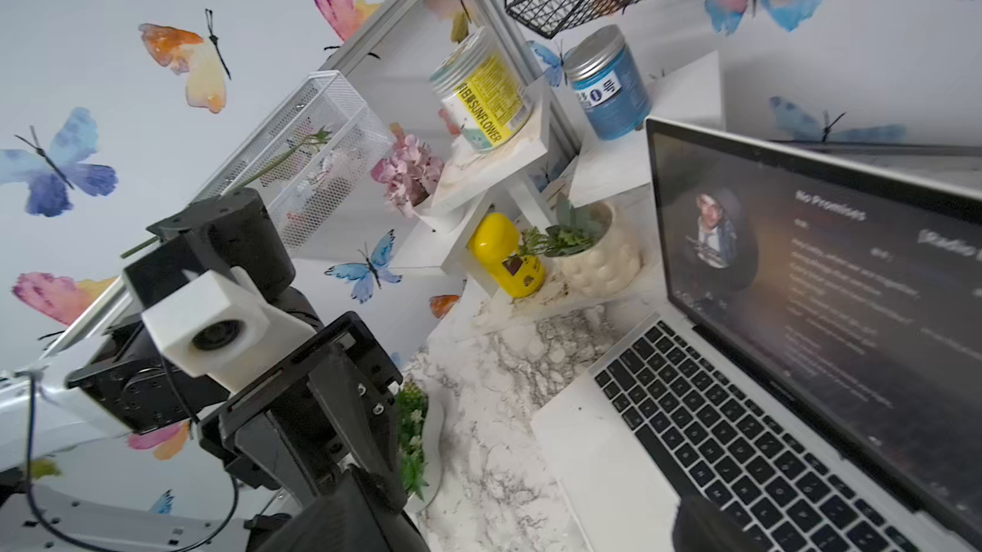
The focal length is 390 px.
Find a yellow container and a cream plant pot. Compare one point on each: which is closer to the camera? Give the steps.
Yellow container: at (517, 273), depth ≈ 57.2 cm
Cream plant pot: at (603, 268), depth ≈ 46.9 cm
Depths: 46.9 < 57.2
Closer to the camera: cream plant pot
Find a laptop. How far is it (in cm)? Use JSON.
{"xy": [828, 389], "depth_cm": 28.1}
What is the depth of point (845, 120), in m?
0.440
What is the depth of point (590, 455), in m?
0.408
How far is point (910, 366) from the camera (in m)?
0.217
